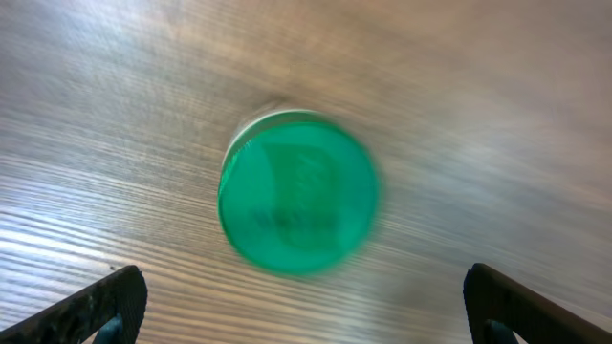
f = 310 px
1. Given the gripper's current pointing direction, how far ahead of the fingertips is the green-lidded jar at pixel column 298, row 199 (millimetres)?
43 millimetres
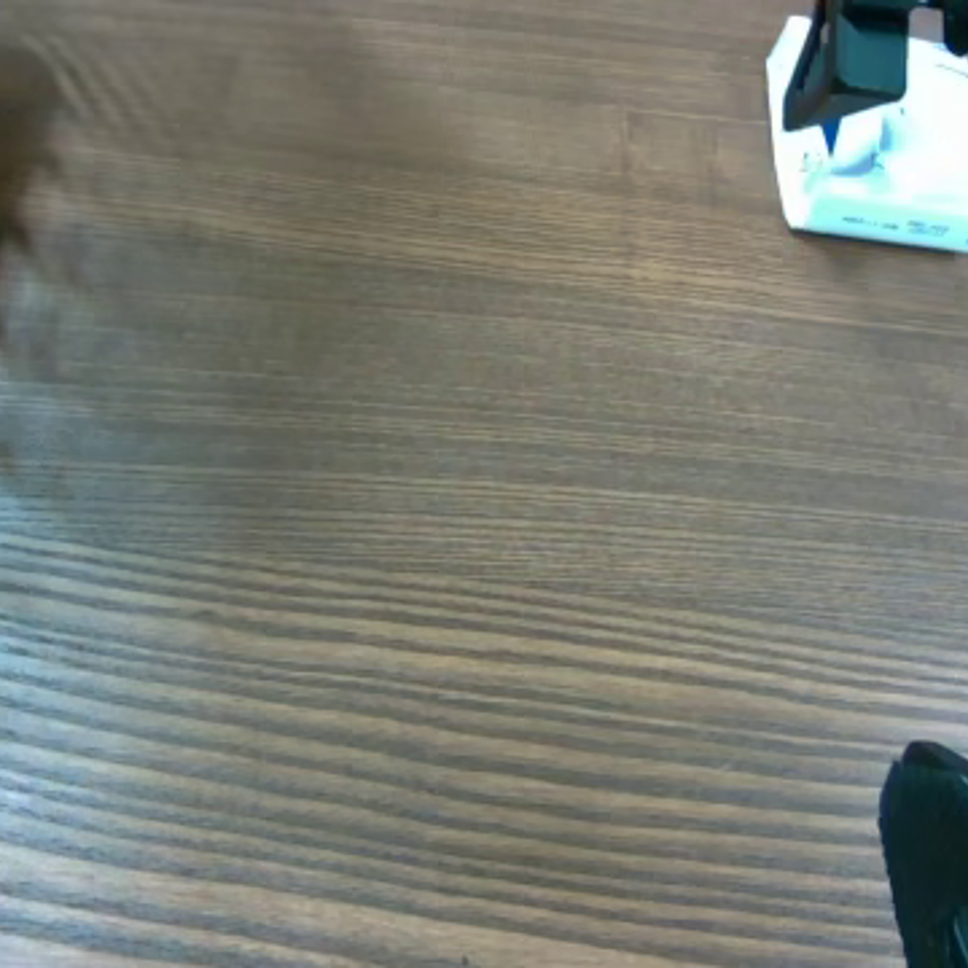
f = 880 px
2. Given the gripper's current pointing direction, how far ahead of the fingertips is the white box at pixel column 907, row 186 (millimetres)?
265 millimetres
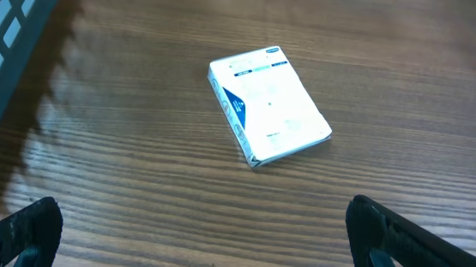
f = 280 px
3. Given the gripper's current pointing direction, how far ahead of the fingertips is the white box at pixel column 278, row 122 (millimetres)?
149 millimetres
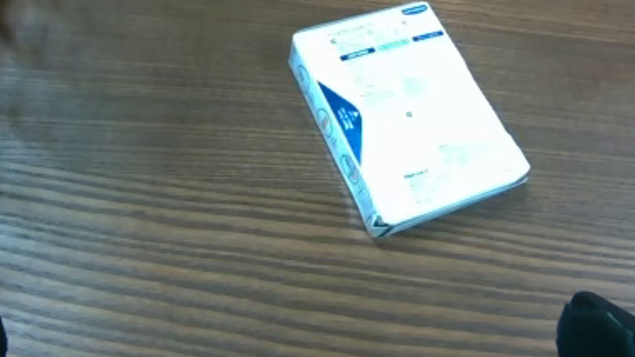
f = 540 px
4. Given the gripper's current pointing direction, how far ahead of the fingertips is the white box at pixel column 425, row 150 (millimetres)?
150 millimetres
